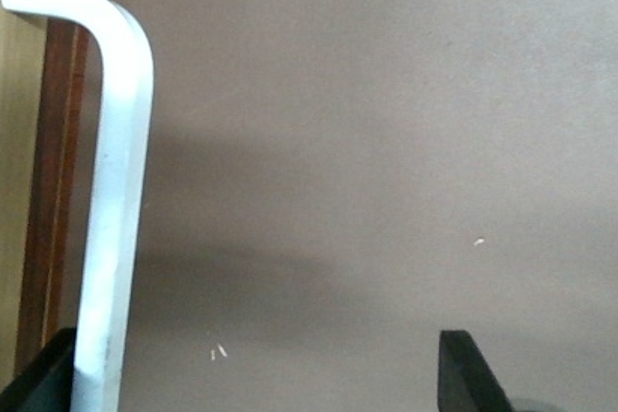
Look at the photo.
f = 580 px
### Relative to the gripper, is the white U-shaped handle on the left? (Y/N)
Y

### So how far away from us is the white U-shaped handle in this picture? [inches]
4.8

